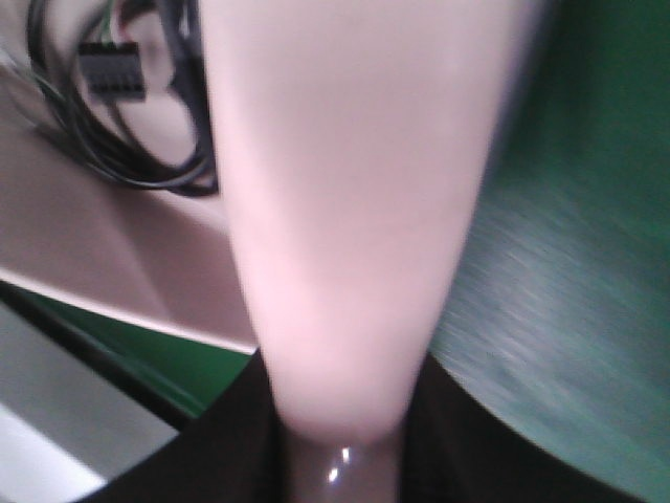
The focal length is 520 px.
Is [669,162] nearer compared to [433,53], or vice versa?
[433,53]

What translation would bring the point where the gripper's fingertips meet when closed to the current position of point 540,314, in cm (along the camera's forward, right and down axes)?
(4.2, 6.4, -0.5)

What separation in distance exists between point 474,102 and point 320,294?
0.036m

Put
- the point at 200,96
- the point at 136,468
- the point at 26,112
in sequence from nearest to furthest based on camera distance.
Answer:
the point at 136,468
the point at 200,96
the point at 26,112

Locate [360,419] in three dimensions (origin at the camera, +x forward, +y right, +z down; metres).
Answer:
(0.085, 0.004, 0.031)

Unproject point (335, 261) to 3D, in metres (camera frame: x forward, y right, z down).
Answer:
(0.078, 0.000, 0.004)

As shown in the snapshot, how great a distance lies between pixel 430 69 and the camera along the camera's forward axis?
0.221ft

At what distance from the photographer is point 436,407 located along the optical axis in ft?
0.278

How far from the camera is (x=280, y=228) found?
0.255 feet

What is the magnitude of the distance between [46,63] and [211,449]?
0.482ft

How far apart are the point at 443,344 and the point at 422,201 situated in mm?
120

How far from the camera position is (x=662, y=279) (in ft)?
0.477

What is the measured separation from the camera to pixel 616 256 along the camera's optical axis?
14.6cm

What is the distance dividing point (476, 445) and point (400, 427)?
25mm

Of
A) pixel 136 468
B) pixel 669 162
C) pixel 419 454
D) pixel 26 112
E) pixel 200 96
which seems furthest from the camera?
pixel 26 112

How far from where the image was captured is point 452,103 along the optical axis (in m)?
0.071

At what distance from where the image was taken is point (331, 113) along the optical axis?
0.069m

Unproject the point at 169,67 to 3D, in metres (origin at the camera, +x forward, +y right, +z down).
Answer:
(0.140, -0.045, -0.045)

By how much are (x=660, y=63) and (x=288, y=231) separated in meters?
0.104

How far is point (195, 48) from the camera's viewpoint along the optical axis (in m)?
0.102

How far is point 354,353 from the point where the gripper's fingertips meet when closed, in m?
0.041

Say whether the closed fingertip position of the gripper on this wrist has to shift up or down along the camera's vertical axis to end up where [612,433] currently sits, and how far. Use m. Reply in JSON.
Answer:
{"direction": "down", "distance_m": 0.037}

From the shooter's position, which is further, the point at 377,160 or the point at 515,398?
the point at 515,398

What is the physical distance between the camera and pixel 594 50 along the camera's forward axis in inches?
4.98

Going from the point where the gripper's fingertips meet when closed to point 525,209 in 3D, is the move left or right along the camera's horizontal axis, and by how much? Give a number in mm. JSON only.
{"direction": "right", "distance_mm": 54}
